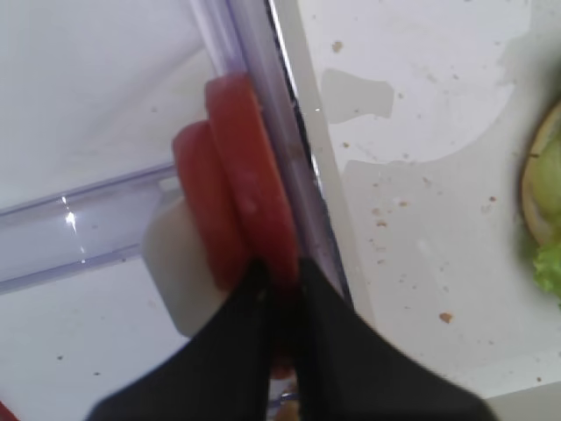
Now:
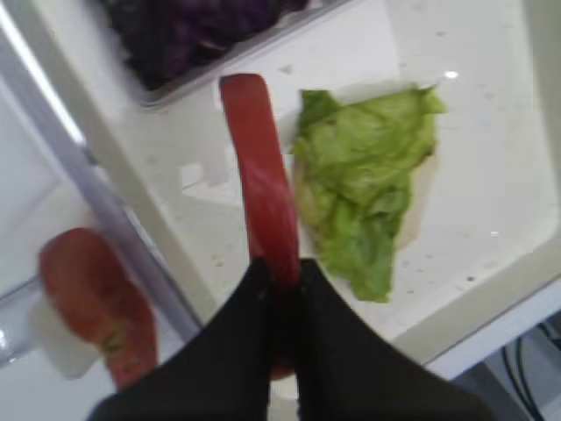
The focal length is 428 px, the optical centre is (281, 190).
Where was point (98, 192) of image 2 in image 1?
[252, 76]
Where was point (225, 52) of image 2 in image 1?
out of view
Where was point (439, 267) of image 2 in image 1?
out of view
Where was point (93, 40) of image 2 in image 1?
out of view
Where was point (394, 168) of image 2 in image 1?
out of view
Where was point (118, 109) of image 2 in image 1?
out of view
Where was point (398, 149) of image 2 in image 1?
out of view
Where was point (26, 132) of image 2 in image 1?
out of view
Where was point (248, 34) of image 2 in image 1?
out of view
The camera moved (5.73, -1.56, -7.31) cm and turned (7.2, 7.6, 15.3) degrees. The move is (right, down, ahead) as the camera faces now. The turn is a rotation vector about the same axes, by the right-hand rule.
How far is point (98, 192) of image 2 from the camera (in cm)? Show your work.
In image 1: (252, 76)
Lens distortion: small
Corrected for the turn = (252, 76) rotated by (-7.2, -7.6, -15.3) degrees = (174, 149)
Parallax in x = 174 − 98 = 76 px
Pixels from centre = 174 − 281 = -107 px
Depth = (focal length × move right − pixels from centre × move ahead) / parallax = (428 × 5.73 − (-107) × (-7.31)) / 76 = (2452.44 − 782.17) / 76 = 1670.27 / 76 = 22.0 cm
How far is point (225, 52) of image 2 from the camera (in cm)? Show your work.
In image 1: out of view, so can't triangulate
Depth by eye ≈ 19.2 cm
